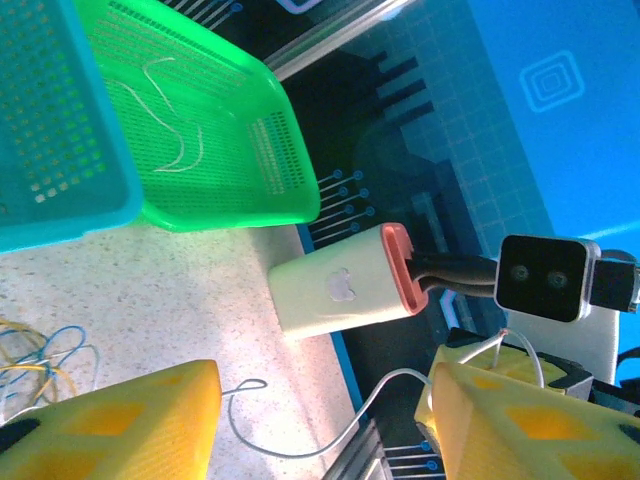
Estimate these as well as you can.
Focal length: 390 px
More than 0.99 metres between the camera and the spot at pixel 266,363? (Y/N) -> N
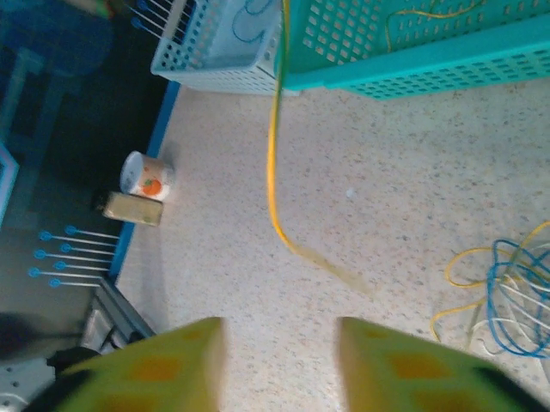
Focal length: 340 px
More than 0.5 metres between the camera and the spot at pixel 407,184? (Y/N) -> N
